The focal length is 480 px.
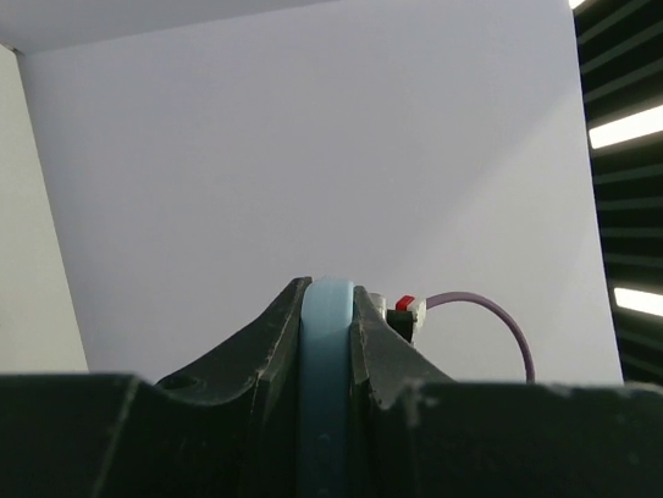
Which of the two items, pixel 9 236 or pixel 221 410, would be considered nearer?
pixel 221 410

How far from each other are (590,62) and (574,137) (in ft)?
6.238

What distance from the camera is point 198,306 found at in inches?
31.21

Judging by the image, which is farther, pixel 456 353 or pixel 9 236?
pixel 456 353

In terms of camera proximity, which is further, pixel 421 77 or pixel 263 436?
pixel 421 77

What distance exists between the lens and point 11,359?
0.554 metres

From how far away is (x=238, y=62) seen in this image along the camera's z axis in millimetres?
791

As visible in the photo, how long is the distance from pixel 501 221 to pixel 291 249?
0.381 m

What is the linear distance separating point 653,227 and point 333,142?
219.4 cm

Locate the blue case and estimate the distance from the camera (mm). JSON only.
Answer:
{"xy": [325, 430], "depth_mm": 109}

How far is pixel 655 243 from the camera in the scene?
2.364 meters

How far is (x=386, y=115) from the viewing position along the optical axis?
0.824 meters

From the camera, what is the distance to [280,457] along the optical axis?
3.33 inches

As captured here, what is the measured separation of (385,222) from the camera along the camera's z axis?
0.830m

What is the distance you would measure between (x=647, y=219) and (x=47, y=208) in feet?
8.497

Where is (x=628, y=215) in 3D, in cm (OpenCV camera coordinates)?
(156.7, -17.7, 246.5)

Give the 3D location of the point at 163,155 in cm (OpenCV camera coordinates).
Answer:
(-27.3, -15.2, 78.1)

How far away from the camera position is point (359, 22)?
2.666 ft
